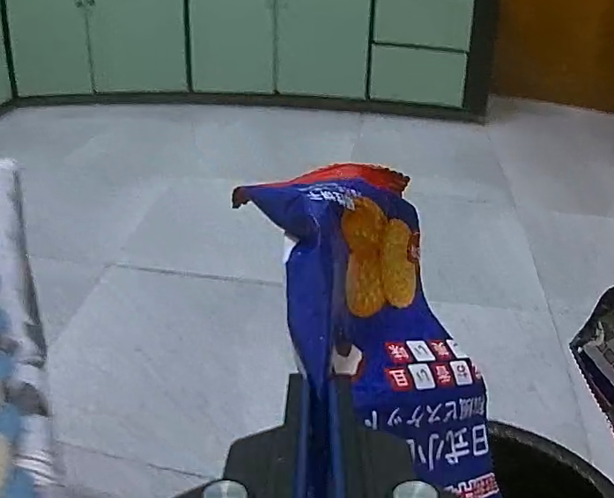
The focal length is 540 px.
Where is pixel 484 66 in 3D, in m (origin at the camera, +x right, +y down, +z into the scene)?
(0.672, -0.702, 1.912)

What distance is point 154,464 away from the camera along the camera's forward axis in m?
0.735

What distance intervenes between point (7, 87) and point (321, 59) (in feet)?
4.917

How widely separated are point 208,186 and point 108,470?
3.129 feet

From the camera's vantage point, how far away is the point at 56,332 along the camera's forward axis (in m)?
0.976

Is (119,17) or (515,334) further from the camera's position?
(119,17)

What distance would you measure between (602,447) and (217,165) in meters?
1.314

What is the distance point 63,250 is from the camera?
4.027 ft

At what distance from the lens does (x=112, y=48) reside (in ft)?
6.927

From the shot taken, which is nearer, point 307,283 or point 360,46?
point 307,283

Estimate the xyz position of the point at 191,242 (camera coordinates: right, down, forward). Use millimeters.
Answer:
(-274, -16, 1268)

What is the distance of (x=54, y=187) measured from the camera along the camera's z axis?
1525 mm

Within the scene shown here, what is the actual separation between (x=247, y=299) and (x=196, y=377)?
23.5 cm

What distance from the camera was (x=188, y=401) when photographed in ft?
2.783

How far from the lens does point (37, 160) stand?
171.7 cm

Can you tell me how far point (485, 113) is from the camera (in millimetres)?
2013

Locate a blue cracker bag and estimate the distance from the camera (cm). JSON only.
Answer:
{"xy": [390, 362], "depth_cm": 14.1}

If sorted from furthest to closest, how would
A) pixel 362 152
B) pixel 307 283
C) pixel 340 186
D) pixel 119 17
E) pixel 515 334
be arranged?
pixel 119 17
pixel 362 152
pixel 515 334
pixel 340 186
pixel 307 283
